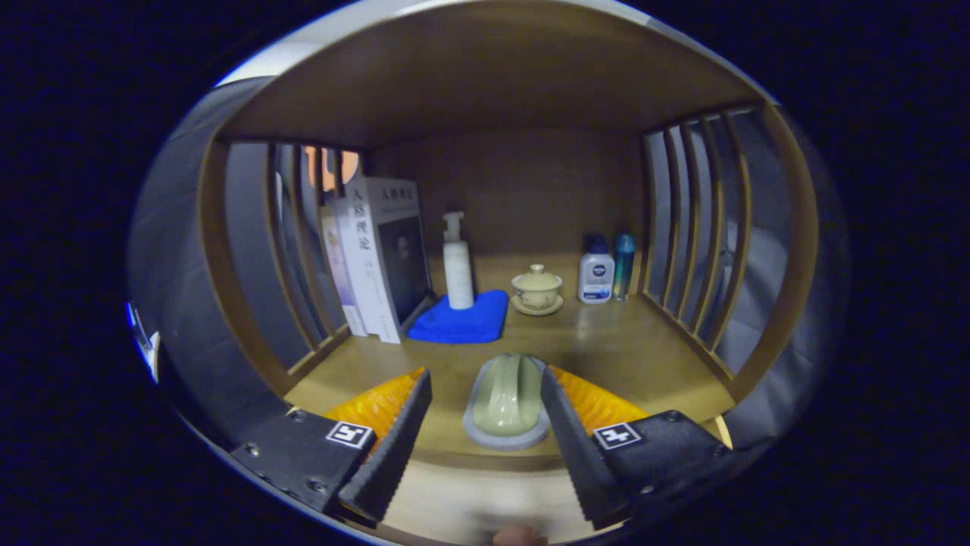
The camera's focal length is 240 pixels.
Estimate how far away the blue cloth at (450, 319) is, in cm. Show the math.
Real size ≈ 14.1 cm
Opposite edges: (414, 323), (505, 315)
Size in the image = sqrt((505 - 414)^2 + (323 - 315)^2) = 91 px
Distance from the camera = focal length * real size / size in the image = 240 * 14.1 / 91 = 37.2 cm
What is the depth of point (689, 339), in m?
0.250
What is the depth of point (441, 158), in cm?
39.4
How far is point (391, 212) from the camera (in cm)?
32.3
